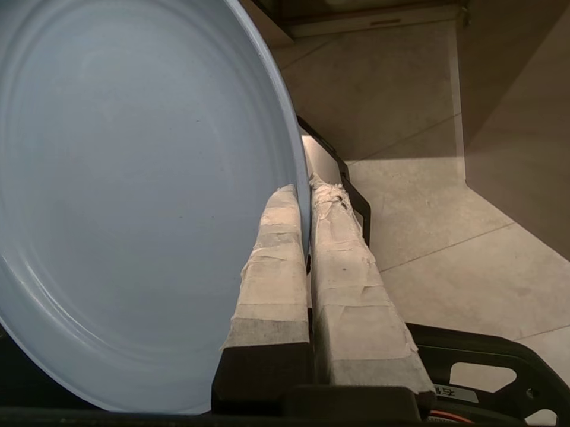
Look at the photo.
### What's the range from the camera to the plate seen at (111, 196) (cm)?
18.0 centimeters

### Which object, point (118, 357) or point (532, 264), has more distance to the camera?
point (532, 264)

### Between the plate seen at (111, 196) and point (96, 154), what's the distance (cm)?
2.1 centimeters

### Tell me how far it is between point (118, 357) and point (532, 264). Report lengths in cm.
115.8 centimeters

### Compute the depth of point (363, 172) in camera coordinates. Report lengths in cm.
110.4 centimeters

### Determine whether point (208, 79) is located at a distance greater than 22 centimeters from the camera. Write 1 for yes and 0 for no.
0

